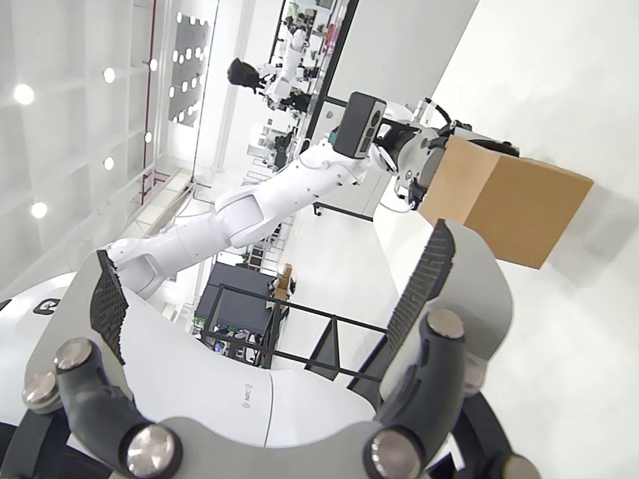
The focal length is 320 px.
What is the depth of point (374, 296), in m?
2.821
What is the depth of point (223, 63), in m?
5.887
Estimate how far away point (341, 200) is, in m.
1.187
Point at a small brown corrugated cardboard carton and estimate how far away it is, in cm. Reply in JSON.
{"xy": [518, 204], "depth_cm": 23.7}
